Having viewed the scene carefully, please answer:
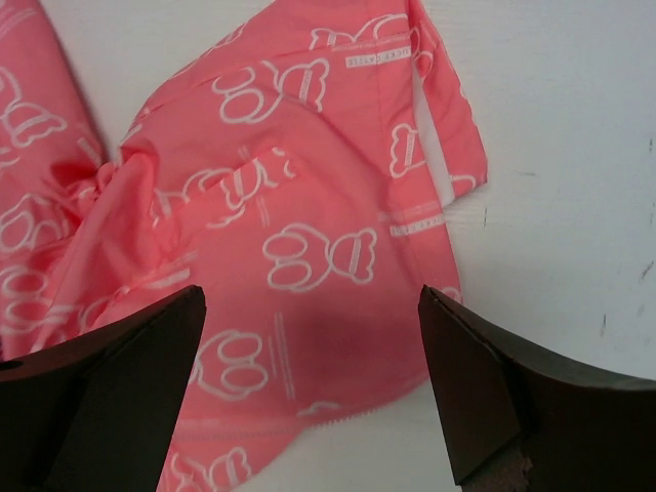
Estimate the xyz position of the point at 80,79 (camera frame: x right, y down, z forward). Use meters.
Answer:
(-0.182, -0.127, 0.292)

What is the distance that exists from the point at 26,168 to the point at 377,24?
9.13 inches

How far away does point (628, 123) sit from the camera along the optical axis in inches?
9.80

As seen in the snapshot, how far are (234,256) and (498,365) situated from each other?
18.1cm

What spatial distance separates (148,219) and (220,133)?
3.06 inches

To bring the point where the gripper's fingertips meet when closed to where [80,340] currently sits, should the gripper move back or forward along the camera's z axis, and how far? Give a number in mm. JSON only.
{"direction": "back", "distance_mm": 57}

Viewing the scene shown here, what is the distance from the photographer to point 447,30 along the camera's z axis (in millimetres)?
259

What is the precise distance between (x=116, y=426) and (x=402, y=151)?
206 mm

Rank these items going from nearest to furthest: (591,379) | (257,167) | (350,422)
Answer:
(591,379) → (257,167) → (350,422)

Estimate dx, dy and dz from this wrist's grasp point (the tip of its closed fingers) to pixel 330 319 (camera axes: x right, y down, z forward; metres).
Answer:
(0.008, 0.022, 0.082)

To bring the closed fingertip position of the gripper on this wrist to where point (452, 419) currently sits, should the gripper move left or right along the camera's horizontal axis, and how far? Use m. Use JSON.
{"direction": "right", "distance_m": 0.041}

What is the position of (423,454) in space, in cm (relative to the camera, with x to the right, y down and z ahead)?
(6.7, 14.2, 27.9)

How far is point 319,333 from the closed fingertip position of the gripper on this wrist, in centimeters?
8.7

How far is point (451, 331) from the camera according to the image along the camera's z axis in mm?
113

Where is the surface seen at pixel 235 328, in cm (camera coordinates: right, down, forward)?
(-5.3, 4.4, 23.0)

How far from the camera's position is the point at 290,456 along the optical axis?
0.292m

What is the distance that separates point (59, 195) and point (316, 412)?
0.210 m

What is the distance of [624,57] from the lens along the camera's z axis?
0.809 feet

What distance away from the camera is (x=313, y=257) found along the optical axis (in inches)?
9.17

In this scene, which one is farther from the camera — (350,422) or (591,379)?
(350,422)

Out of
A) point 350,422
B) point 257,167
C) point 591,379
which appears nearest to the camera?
point 591,379

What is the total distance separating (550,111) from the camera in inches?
10.01

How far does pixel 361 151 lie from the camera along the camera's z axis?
23.8 centimetres

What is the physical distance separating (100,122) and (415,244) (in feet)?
0.797

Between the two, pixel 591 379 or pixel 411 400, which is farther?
pixel 411 400

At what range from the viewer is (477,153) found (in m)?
0.234
